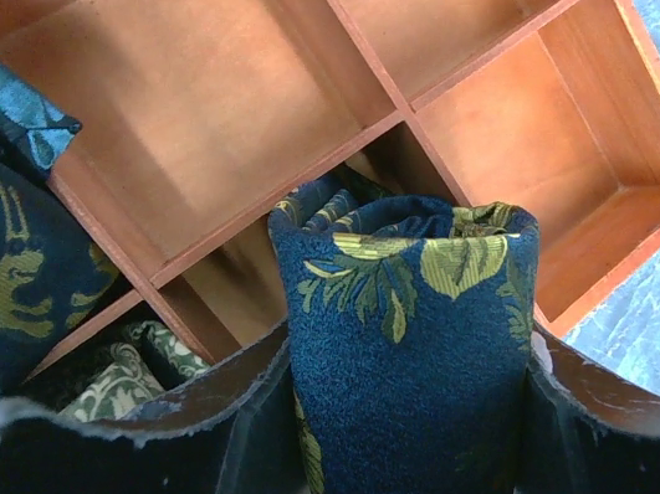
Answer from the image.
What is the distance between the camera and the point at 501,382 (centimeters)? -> 8.4 centimeters
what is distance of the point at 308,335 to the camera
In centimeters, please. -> 8.8 centimeters
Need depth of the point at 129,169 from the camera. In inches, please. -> 7.2 inches
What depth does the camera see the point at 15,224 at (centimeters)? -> 12.3 centimeters
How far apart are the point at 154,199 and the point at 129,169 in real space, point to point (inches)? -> 0.5 inches
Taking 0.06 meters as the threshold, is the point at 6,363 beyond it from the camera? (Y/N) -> Y
